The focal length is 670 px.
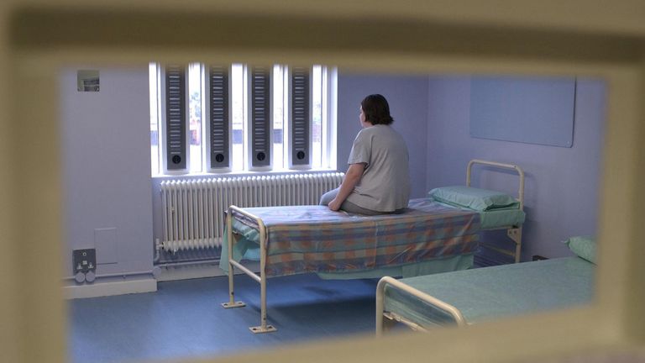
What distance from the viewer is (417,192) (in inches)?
229

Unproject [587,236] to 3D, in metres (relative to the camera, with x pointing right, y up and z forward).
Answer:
(1.51, -0.31, 3.82)

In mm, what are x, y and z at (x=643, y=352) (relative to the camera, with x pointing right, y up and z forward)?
(223, -119, 466)

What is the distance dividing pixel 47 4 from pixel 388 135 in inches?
160

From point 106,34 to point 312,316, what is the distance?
3.97m

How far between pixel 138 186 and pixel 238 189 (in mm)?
741

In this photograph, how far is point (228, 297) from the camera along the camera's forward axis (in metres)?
4.56

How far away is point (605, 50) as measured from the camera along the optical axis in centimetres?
44

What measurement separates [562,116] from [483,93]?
80 cm

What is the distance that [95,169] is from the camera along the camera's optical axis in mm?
4488

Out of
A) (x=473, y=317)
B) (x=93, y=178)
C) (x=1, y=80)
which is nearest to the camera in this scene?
(x=1, y=80)

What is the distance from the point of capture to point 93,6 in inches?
11.9

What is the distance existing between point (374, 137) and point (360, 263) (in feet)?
2.82

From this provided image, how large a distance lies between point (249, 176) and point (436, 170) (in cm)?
164

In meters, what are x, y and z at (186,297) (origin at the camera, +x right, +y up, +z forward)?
(-0.92, -0.79, 4.57)

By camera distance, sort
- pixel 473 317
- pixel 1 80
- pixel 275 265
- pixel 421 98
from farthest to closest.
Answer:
pixel 421 98, pixel 275 265, pixel 473 317, pixel 1 80

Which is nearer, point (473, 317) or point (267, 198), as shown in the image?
point (473, 317)

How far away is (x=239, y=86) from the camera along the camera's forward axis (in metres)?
5.05

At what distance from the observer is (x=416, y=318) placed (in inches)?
111

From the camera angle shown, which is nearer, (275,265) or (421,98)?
(275,265)

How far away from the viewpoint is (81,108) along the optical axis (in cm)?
439

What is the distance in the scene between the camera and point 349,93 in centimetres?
537
